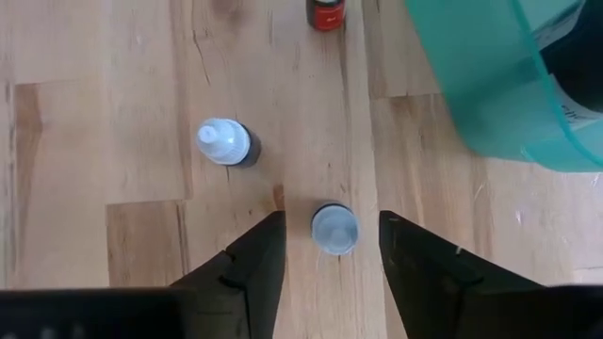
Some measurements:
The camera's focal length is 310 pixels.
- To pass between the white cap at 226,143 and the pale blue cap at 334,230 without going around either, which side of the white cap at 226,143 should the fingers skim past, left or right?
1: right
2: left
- 1: right
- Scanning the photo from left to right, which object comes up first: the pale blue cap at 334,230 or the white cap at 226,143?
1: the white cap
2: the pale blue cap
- 1: the white cap
